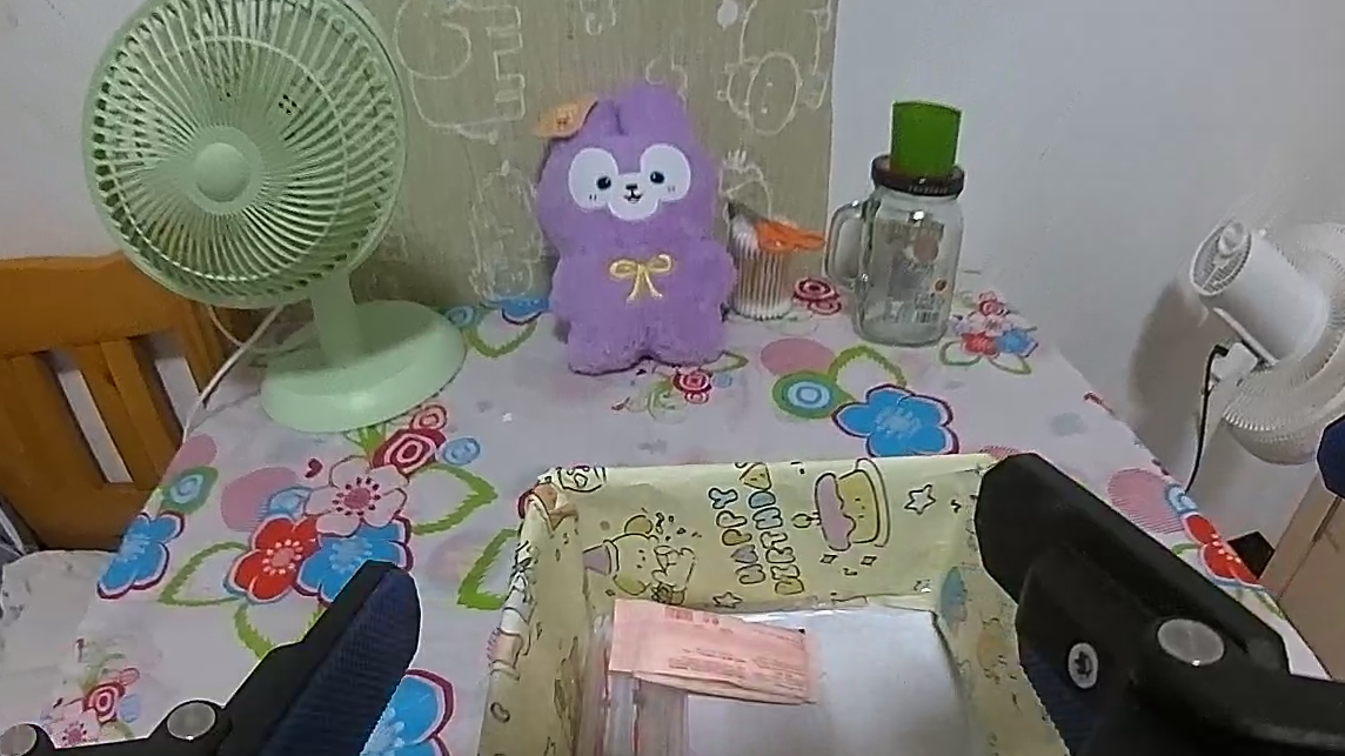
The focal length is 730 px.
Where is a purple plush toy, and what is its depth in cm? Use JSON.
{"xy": [631, 189], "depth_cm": 50.5}
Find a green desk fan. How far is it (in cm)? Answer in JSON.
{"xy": [246, 111], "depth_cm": 30.4}
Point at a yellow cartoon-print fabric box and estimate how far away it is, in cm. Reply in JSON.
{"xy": [775, 535], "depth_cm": 29.8}
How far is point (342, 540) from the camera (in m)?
0.368
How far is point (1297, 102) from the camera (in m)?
0.645
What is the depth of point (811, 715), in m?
0.279
